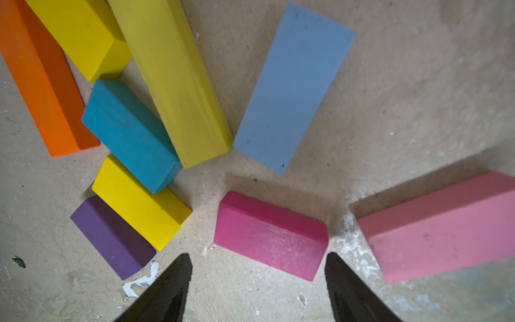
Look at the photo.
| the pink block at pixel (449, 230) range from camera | 3.0 inches |
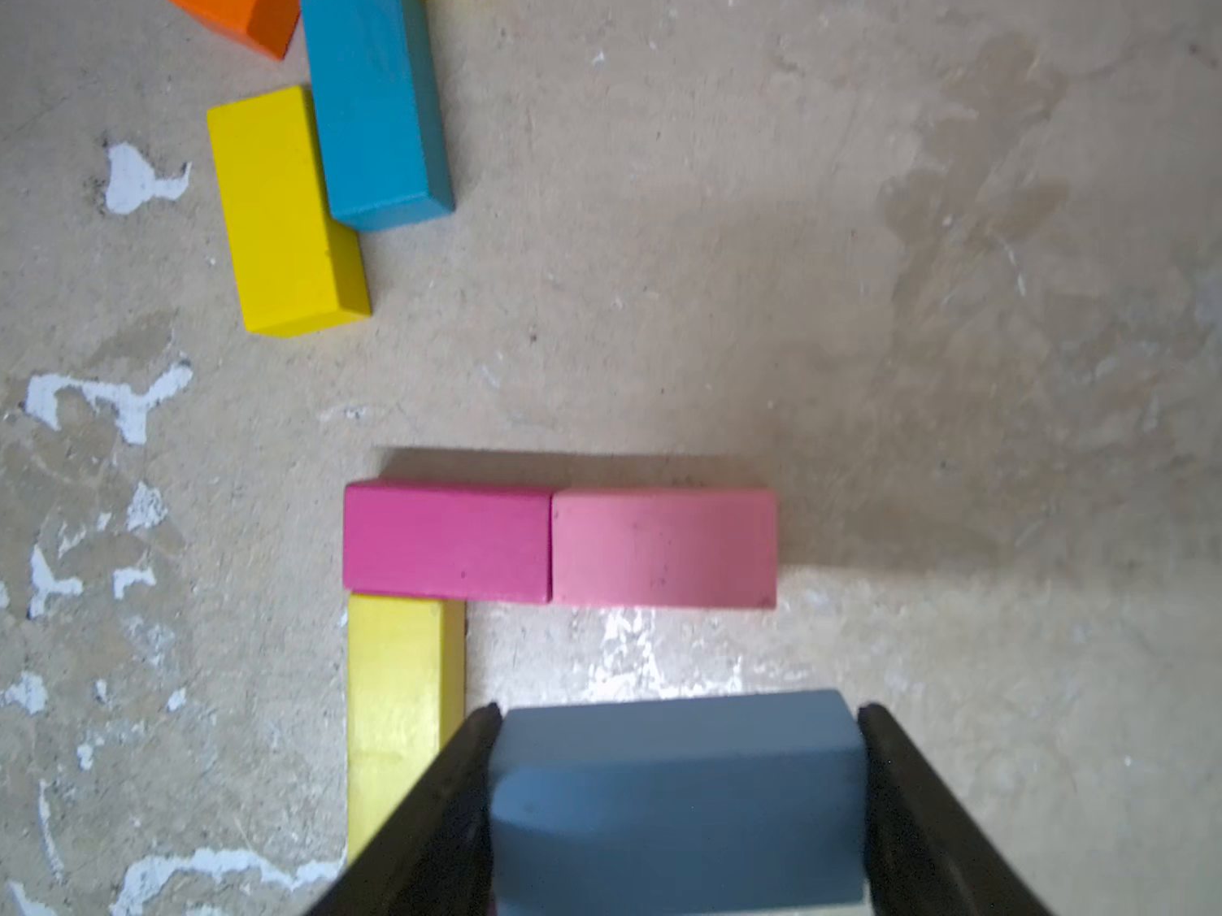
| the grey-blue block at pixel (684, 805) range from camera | 3.2 inches |
